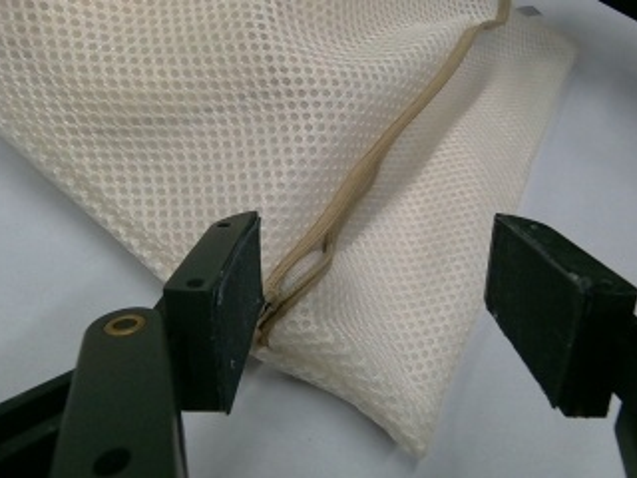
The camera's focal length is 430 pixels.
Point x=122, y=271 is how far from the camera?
Close to 148 millimetres.
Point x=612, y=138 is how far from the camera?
Close to 256 millimetres.
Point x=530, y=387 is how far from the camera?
Close to 163 millimetres.
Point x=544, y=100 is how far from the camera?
Close to 253 millimetres.
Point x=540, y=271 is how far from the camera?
Close to 79 millimetres.
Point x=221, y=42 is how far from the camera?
Close to 137 millimetres.
